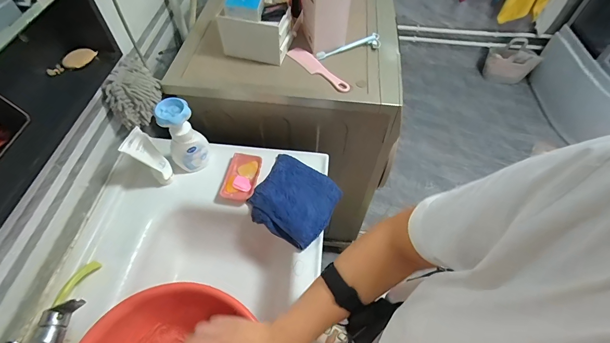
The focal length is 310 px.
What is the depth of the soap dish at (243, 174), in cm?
76.2
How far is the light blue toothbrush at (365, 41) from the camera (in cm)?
87.5
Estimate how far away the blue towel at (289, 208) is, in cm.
72.9
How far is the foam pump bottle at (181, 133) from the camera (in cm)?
71.8
